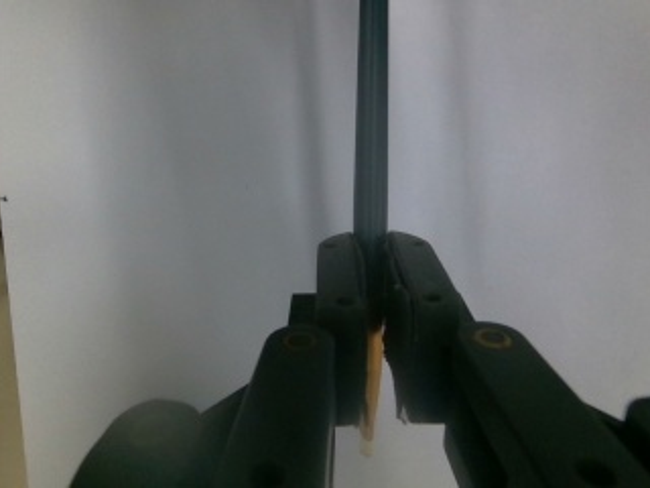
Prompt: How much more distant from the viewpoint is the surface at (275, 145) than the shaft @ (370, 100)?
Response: By about 7.7 cm.

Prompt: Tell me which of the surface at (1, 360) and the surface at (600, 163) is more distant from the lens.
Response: The surface at (1, 360) sits farther back.

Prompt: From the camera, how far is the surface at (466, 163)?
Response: It's roughly 16.1 cm from the lens.

